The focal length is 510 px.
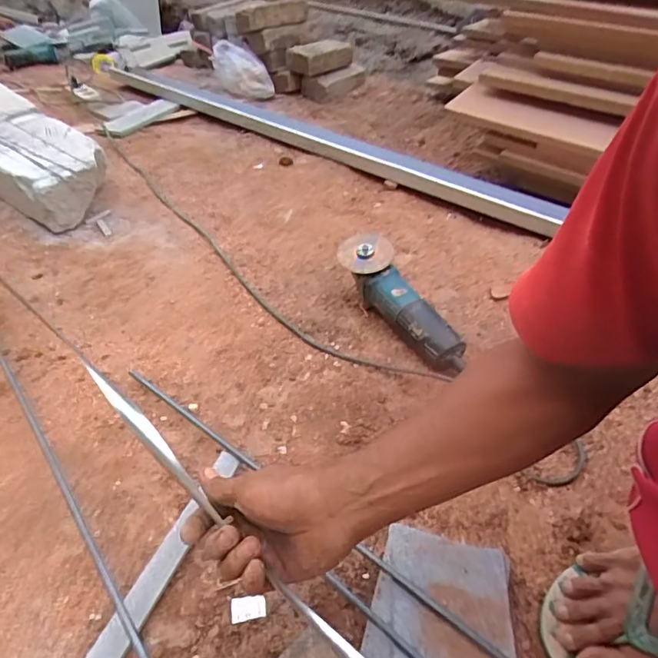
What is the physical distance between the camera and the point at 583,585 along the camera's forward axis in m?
0.49

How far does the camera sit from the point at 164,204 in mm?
1071

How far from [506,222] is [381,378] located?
0.51 m

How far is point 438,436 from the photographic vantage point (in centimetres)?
39.8

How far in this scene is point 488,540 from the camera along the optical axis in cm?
54.9

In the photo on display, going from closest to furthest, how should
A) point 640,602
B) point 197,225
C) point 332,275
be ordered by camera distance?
point 640,602
point 332,275
point 197,225

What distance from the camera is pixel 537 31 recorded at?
3.559 ft

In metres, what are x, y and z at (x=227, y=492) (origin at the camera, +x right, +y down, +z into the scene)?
(-0.083, 0.134, 0.416)

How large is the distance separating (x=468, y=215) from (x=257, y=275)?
1.552 feet

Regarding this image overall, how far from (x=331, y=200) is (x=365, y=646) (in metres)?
0.87

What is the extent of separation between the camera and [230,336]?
777mm

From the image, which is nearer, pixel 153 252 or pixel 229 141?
pixel 153 252

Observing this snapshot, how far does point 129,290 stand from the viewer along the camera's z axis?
84.4 cm

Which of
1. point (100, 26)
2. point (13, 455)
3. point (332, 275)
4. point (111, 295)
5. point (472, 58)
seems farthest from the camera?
point (100, 26)

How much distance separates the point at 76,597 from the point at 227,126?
1189 millimetres

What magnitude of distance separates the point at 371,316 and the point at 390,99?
0.99 m

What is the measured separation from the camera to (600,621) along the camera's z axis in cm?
46.6

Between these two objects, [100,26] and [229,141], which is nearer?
[229,141]

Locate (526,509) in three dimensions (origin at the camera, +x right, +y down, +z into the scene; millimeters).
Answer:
(223, 204, 571)

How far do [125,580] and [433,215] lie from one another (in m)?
0.86

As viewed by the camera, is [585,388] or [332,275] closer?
[585,388]

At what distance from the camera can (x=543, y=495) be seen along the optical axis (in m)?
0.58

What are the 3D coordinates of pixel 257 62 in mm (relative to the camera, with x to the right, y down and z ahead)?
(-203, -761, 1446)
